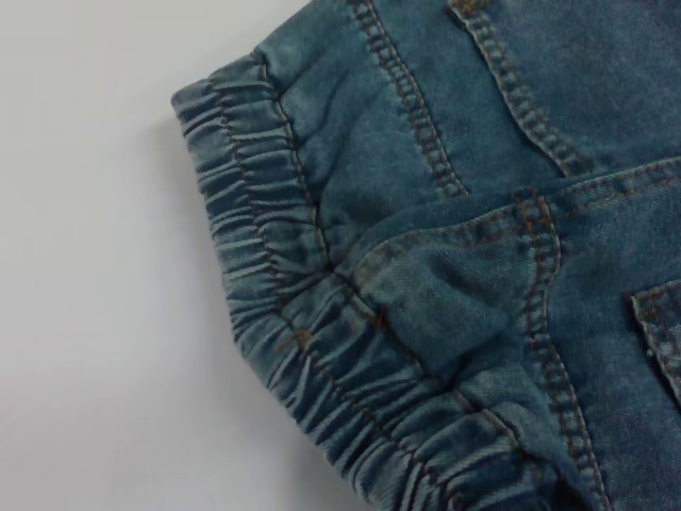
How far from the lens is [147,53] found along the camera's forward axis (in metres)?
0.308

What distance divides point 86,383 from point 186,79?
143mm

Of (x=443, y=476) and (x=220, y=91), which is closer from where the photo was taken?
(x=443, y=476)

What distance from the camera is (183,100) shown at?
0.271 metres

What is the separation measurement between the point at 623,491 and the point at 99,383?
19.7 cm

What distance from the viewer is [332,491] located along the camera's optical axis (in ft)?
0.774

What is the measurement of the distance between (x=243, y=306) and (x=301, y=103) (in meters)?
0.091

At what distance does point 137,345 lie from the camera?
260 millimetres

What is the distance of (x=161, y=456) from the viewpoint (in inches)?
9.64

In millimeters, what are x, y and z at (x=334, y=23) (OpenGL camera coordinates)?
(1, 104, -288)

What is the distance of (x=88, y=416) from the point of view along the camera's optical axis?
252 mm

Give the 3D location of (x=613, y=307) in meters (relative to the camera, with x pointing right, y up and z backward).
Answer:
(0.106, -0.018, -0.247)

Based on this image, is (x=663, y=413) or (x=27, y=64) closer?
(x=663, y=413)

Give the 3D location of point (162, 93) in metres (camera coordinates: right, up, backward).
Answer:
(-0.079, 0.076, -0.300)

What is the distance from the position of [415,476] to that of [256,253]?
103 mm

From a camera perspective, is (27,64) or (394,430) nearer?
(394,430)

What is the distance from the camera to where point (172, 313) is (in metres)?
0.264

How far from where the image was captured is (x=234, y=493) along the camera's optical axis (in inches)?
9.38

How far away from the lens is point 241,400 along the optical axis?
250 millimetres

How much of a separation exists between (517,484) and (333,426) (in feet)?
0.213
